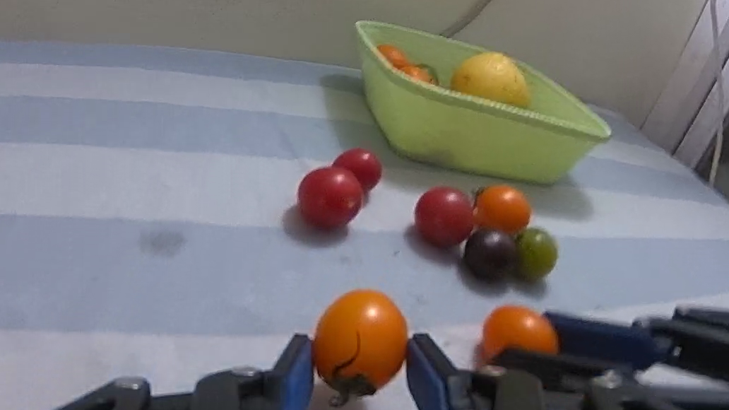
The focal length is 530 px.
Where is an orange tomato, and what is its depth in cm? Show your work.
Pixel: (362, 331)
Endpoints: (337, 299), (382, 386)
Apparent size = √((382 - 337)² + (386 - 299)²) = 98 px
Actual size ≈ 2.9 cm
Distance = focal length · actual size / apparent size = 530 · 2.9 / 98 = 15.7 cm
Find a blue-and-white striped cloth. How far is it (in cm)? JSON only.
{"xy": [20, 225], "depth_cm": 19.4}
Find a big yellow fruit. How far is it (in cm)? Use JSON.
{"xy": [491, 75], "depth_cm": 40.3}
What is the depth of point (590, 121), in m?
0.381
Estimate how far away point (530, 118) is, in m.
0.318
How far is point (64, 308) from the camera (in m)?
0.172
